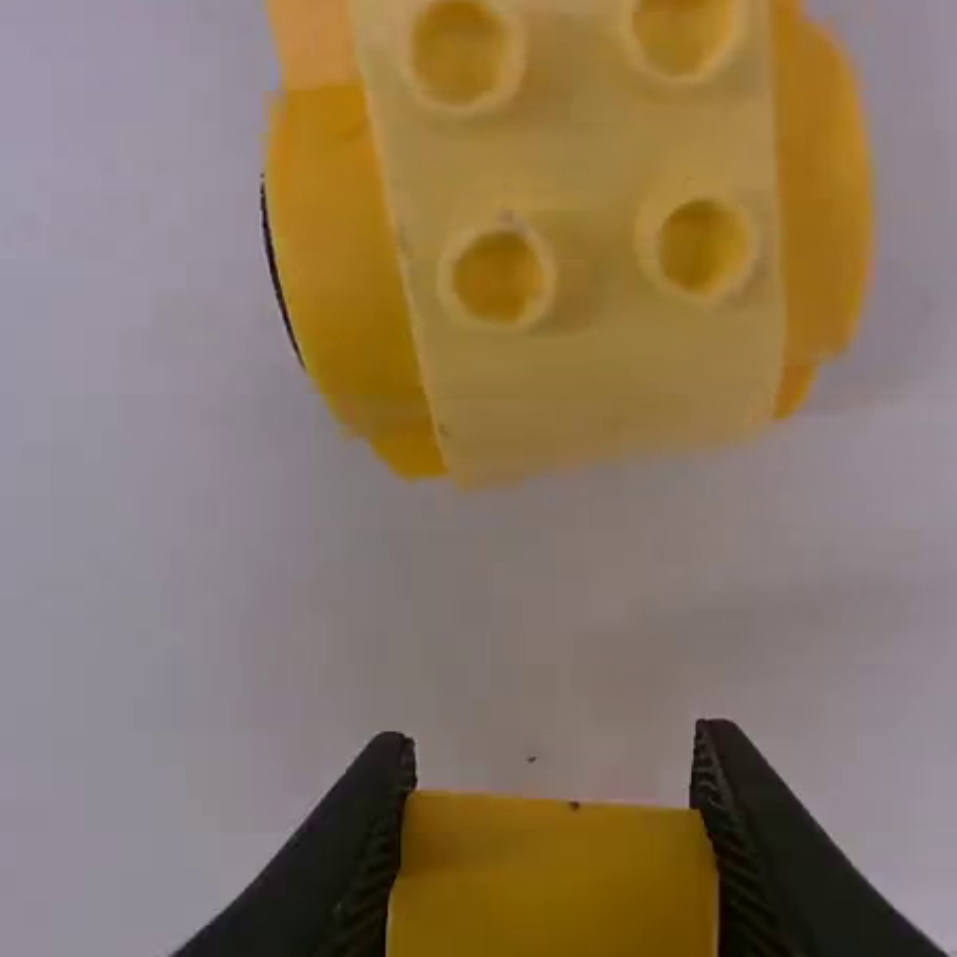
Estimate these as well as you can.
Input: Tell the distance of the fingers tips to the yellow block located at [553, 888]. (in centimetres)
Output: 1.4 cm
